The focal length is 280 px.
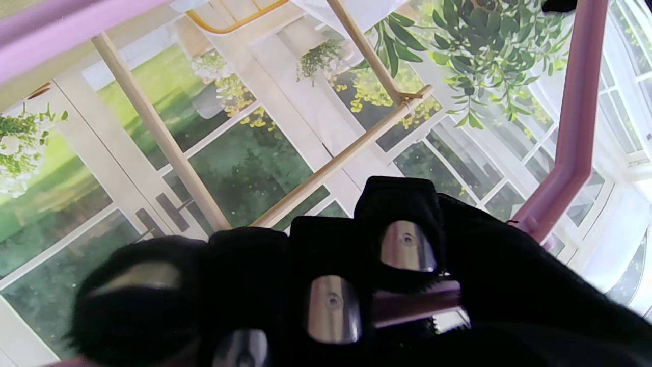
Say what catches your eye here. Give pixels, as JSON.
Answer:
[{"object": "pink bar", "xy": [417, 301]}]

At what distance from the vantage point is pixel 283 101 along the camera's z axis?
1.721 ft

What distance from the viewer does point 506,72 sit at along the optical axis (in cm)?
62.1

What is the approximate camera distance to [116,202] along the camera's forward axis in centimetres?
48.3

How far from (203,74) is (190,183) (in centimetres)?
32.1

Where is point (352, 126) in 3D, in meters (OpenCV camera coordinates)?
(0.072, -0.115, 0.544)

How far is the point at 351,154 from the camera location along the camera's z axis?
328 mm

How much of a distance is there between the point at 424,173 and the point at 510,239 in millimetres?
487

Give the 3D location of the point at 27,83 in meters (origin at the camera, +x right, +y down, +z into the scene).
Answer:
(-0.445, -0.157, 0.421)

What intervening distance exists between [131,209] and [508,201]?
0.711 m

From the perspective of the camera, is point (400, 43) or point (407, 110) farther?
point (400, 43)

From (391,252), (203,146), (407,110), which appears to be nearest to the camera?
(391,252)

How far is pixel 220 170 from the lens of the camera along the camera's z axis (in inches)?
19.89

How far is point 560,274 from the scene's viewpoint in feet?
0.239

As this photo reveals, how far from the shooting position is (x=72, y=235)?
46.9 cm

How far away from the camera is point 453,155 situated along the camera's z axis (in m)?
0.561

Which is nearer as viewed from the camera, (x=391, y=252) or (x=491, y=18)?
(x=391, y=252)

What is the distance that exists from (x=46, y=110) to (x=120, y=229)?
0.789 ft
